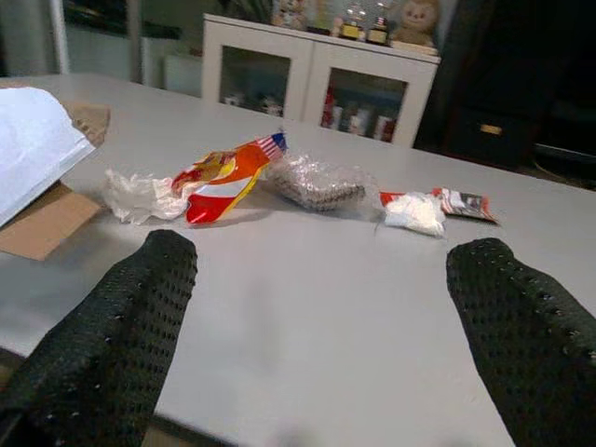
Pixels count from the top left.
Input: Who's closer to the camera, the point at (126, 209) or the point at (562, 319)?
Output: the point at (562, 319)
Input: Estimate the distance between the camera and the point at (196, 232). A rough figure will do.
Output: 13 inches
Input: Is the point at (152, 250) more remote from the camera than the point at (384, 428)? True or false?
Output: false
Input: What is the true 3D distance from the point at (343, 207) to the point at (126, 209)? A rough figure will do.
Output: 8 inches
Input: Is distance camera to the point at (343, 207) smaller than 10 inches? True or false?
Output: false
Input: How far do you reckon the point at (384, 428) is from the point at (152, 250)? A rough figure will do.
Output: 7 inches
